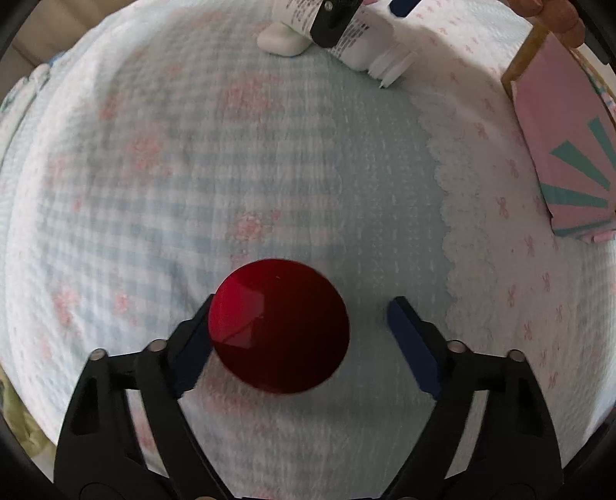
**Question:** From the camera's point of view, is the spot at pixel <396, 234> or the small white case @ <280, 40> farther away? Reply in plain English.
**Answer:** The small white case @ <280, 40> is the more distant one.

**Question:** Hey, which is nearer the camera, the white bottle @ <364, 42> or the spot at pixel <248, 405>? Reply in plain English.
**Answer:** The spot at pixel <248, 405> sits closer.

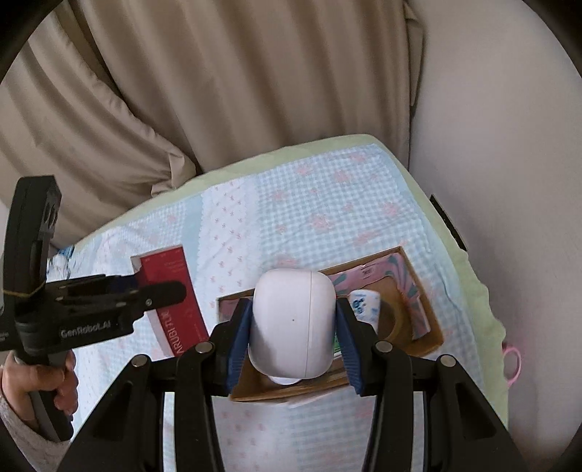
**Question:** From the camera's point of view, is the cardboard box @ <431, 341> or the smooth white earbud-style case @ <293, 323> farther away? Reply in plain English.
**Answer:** The cardboard box is the more distant one.

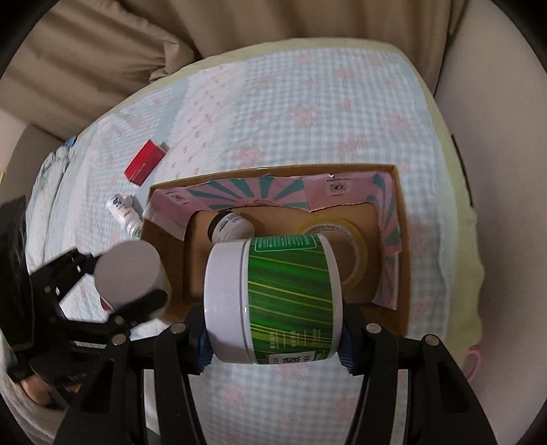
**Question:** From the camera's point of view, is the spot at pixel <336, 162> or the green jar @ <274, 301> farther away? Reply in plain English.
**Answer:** The spot at pixel <336, 162> is the more distant one.

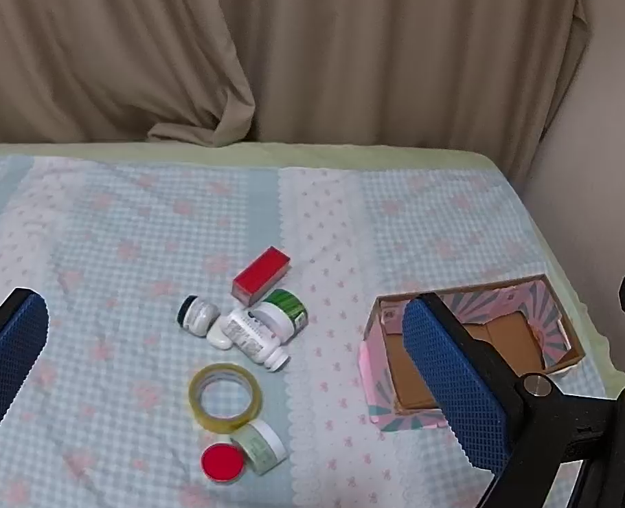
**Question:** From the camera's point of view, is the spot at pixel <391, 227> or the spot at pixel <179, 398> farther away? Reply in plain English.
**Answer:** The spot at pixel <391, 227> is the more distant one.

